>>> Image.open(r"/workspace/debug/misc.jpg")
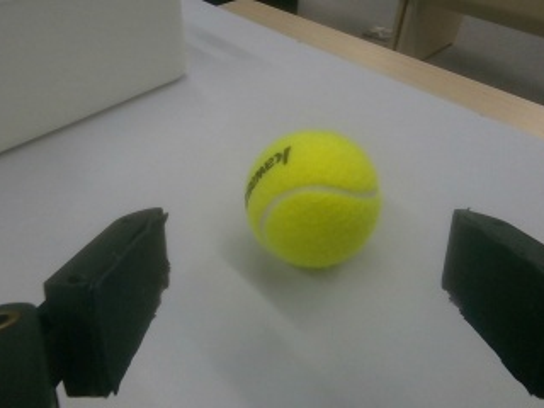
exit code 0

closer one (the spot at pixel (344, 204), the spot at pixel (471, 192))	the spot at pixel (344, 204)
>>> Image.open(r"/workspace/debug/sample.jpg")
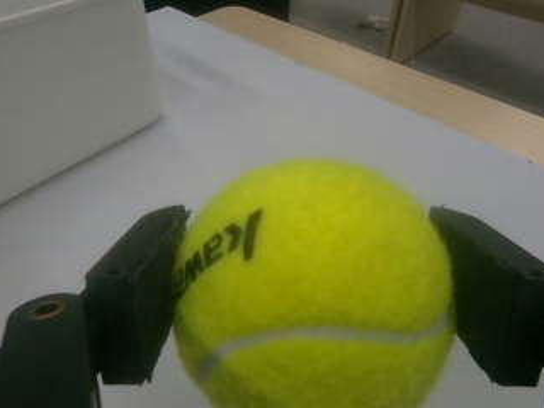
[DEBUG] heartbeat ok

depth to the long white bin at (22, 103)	19.5 cm
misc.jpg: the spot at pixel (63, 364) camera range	6.2 cm
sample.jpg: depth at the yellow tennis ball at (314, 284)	5.2 cm
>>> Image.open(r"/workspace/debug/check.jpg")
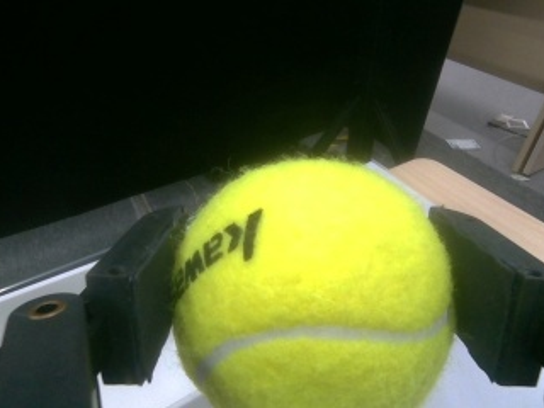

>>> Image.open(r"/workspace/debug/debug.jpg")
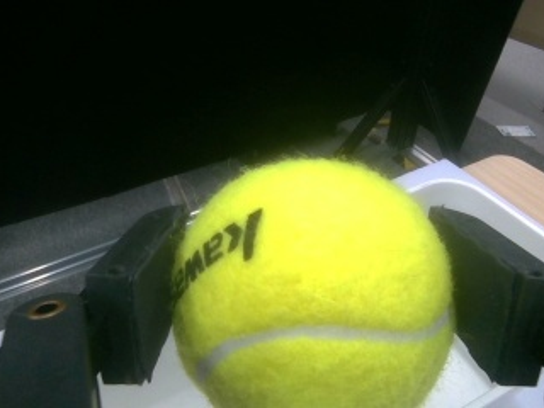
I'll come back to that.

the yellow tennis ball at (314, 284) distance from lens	5.3 cm
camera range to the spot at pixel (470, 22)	108.9 cm
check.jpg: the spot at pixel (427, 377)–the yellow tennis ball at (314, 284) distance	2.9 cm
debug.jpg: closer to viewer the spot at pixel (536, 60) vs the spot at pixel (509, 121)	the spot at pixel (509, 121)
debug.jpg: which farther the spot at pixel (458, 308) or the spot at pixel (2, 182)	the spot at pixel (2, 182)
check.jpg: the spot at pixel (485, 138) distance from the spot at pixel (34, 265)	199.0 cm
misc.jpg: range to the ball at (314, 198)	15.4 cm
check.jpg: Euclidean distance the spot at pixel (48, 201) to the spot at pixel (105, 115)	33.0 cm
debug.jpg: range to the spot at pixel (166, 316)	7.8 cm
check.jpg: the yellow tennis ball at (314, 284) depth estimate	5.3 cm
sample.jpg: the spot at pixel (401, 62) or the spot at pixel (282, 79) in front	the spot at pixel (282, 79)
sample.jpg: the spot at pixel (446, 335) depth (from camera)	6.4 cm
